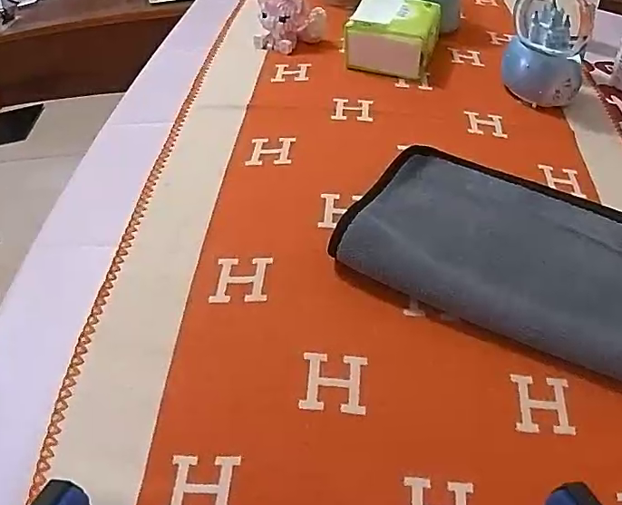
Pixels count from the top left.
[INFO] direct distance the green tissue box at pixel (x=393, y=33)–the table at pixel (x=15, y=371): 552 mm
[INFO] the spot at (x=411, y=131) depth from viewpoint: 594 mm
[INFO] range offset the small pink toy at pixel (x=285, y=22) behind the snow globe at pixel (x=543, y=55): 113 mm
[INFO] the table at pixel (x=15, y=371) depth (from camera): 391 mm
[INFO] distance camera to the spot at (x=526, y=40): 609 mm
